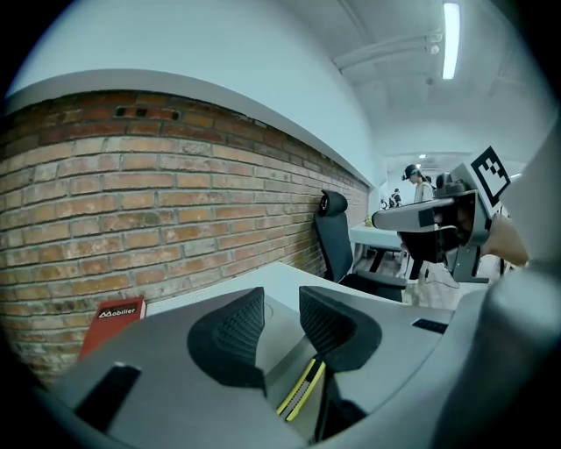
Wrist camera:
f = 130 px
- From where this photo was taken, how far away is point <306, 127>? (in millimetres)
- 549 mm.
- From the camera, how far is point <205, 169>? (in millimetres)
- 397 mm.
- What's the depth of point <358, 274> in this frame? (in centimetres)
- 53.9 cm.
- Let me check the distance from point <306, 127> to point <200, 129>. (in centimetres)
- 46.4 cm.
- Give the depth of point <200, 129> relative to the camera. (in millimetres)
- 358 mm.
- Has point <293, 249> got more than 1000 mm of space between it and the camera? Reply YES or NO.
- NO.
